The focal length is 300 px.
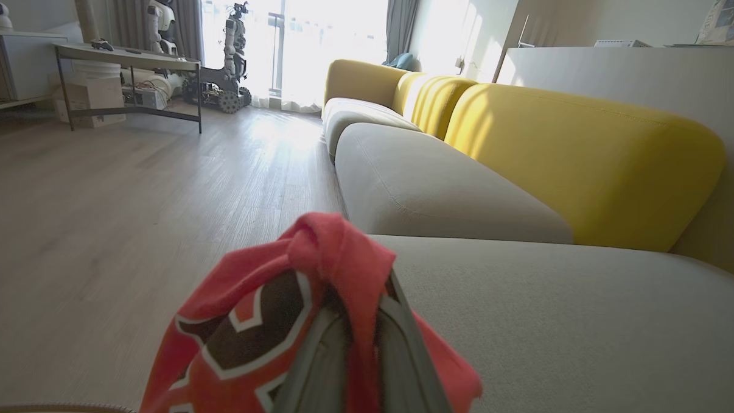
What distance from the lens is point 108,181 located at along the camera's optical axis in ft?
4.259

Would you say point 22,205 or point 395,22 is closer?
point 22,205

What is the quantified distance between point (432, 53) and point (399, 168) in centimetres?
241.9

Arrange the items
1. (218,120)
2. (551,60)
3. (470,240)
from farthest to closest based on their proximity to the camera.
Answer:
(218,120) → (551,60) → (470,240)

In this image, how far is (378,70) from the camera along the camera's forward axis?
2734mm

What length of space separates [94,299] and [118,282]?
0.238 feet

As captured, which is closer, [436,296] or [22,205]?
[436,296]

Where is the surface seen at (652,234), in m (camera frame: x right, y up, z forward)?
(0.761, -0.074, 0.803)

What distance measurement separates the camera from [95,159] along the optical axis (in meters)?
1.471

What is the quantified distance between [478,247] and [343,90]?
8.378 ft

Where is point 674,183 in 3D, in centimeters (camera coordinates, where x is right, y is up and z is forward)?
(77.5, 5.9, 75.8)

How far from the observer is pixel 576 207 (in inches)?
34.97

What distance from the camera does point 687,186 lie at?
0.757 metres

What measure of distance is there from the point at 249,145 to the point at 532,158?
5.853 feet

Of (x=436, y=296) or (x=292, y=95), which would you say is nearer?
(x=436, y=296)

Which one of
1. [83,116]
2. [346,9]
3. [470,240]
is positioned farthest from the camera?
[346,9]

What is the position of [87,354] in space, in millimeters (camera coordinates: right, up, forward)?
(-584, -310, 602)

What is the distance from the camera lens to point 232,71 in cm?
294.7

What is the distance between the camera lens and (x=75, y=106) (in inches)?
70.23

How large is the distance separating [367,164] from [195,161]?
1144mm

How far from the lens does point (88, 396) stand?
1.724ft

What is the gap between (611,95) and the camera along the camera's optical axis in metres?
1.141

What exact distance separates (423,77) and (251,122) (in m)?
1.567
